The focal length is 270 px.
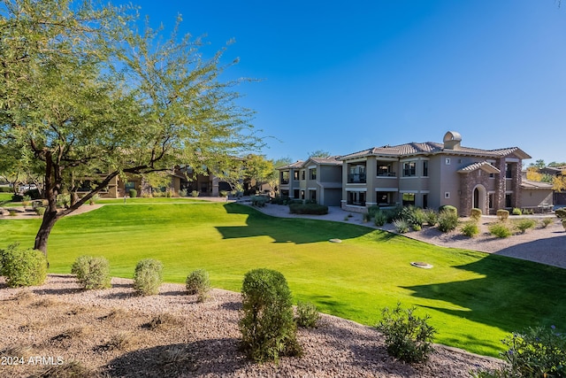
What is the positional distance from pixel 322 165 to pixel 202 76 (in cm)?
3184

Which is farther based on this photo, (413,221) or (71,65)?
(413,221)

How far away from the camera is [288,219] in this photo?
101 feet

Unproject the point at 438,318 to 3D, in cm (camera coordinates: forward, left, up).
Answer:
(725, -420, -350)

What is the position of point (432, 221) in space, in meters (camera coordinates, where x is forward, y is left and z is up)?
(21.03, -11.70, -2.57)

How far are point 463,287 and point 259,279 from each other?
423 inches

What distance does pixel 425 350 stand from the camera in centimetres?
432

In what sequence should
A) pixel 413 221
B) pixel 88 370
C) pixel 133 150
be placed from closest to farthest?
pixel 88 370 → pixel 133 150 → pixel 413 221

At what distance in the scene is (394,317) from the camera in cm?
592

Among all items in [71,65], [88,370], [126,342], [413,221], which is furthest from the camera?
[413,221]

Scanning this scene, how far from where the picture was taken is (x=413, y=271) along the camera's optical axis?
13086mm

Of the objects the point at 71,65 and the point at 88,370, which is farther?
the point at 71,65

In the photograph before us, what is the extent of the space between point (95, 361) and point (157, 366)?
0.98m

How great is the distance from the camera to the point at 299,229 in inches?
986

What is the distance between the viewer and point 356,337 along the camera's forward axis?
5.08 metres

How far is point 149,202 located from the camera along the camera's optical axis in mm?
34688

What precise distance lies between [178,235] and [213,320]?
17871 mm

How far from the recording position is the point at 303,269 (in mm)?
12648

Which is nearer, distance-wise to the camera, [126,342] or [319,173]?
[126,342]

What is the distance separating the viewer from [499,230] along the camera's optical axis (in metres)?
17.8

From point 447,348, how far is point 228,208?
32.2 metres

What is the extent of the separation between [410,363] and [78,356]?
519 centimetres

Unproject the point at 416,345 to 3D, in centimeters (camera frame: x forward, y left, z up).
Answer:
(435, -216, -254)
